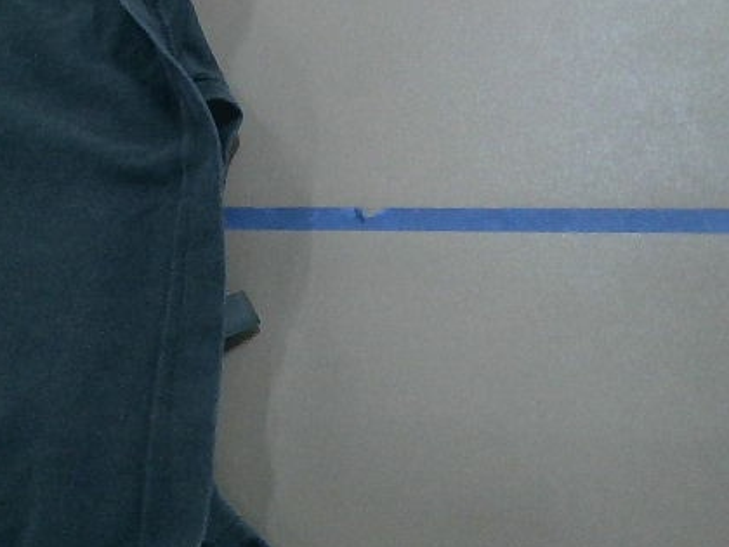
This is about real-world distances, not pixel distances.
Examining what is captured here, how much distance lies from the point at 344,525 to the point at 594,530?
82 millimetres

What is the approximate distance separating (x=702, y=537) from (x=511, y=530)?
61 mm

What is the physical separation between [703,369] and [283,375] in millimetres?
147

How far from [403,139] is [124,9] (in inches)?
5.36

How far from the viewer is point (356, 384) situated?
286 mm

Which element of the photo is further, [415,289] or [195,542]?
[415,289]

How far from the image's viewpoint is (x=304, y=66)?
340 mm

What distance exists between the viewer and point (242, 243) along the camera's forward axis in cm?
31.2

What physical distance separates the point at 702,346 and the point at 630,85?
4.28 inches

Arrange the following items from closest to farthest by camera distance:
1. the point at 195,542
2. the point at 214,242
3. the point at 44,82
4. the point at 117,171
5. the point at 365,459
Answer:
the point at 195,542 < the point at 365,459 < the point at 214,242 < the point at 117,171 < the point at 44,82

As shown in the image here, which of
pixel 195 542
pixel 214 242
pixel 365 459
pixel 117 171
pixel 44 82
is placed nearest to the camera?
pixel 195 542

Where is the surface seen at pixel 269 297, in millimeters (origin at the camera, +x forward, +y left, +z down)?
(302, 36, 9)

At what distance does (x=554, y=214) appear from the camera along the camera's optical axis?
302 millimetres

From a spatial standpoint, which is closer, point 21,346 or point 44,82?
point 21,346

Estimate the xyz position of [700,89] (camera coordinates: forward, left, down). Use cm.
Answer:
(31.6, -13.1, -7.2)

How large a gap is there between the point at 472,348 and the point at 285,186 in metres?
0.099

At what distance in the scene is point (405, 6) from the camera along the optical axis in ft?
1.136

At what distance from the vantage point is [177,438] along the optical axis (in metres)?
0.273

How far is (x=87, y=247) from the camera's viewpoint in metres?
0.310

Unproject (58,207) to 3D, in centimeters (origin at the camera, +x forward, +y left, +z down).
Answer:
(31.9, 12.1, -2.6)

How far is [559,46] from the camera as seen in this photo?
1.083 feet

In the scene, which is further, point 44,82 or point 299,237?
point 44,82

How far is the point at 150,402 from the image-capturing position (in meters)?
0.282
